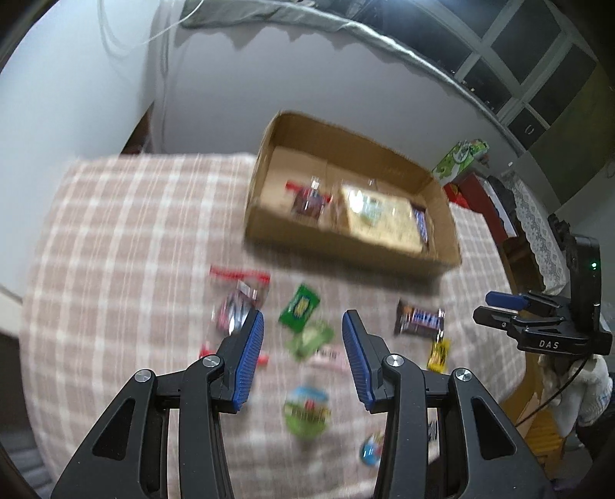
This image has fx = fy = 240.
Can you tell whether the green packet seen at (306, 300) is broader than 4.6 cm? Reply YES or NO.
NO
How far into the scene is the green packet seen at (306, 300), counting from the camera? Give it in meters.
I'd estimate 0.221 m.
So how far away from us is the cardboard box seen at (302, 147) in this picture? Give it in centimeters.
That's 30.2 cm.
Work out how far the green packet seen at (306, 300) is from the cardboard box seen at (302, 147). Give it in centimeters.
It's about 20.7 cm.
